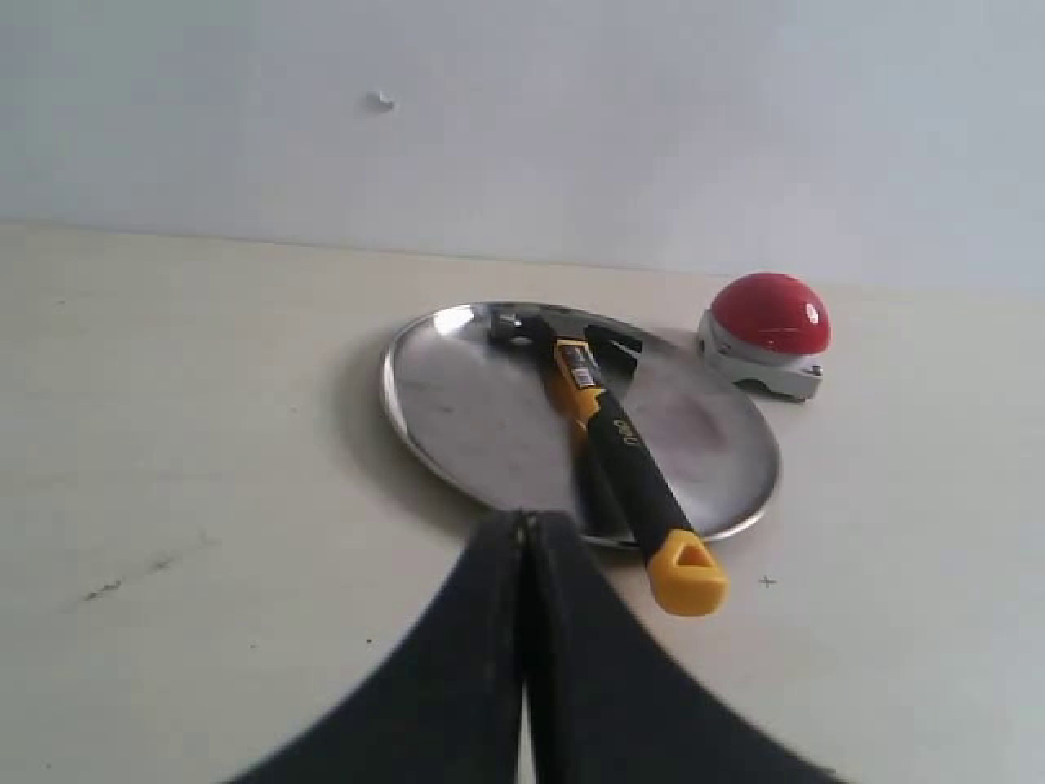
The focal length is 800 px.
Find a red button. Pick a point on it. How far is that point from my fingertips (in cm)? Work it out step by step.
Where the fingertips would meet: at (531, 570), depth: about 12.0 cm
Red button: at (768, 309), depth: about 59.8 cm
Ahead = object depth - fingertip depth = 59.8 - 12.0 = 47.8 cm
Right of the fingertips: about 18.2 cm
Down from the fingertips: about -6.6 cm
Total distance = sqrt(ahead^2 + right^2 + down^2) = sqrt(47.8^2 + 18.2^2 + (-6.6)^2) = 51.6 cm
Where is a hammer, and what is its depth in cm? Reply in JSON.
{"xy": [688, 579], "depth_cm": 34.8}
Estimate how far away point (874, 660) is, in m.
0.40
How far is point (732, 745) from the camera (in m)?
0.06
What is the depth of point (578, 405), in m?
0.52
